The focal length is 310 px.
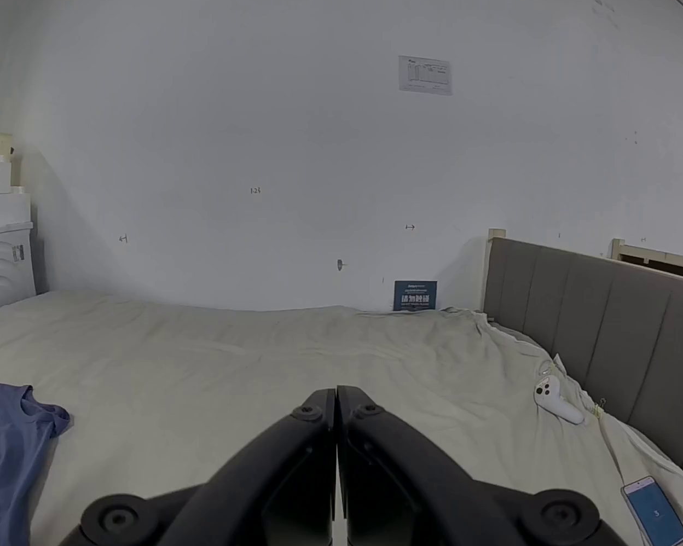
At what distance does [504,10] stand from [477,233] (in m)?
1.13

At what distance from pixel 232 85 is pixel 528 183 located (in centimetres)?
132.3

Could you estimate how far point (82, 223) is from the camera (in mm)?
1151

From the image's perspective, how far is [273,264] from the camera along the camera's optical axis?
3.956 ft

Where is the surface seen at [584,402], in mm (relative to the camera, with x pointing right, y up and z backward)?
(488, -269, -470)

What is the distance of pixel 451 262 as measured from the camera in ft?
4.01

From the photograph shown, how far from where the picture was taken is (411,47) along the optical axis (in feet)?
3.42

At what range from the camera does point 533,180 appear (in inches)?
45.69

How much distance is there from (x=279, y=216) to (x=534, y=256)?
0.91m

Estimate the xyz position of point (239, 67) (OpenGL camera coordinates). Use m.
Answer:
(-0.420, 0.836, -1.041)

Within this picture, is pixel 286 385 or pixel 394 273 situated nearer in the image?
pixel 286 385

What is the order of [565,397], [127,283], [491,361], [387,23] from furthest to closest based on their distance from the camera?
[127,283] → [387,23] → [491,361] → [565,397]

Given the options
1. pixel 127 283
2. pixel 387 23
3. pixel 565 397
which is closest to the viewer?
pixel 565 397

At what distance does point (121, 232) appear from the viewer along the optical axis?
3.818 feet

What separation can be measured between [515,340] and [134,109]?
5.602 ft

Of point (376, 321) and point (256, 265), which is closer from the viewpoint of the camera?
point (376, 321)

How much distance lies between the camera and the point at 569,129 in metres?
1.11

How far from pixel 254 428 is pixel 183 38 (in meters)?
1.50

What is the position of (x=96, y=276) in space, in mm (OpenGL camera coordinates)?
(-1180, -31, -1199)

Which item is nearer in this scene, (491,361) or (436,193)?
(491,361)

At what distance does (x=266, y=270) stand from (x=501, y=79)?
51.74 inches

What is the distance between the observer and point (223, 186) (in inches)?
44.94

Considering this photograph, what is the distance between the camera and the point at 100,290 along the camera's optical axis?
121.1cm
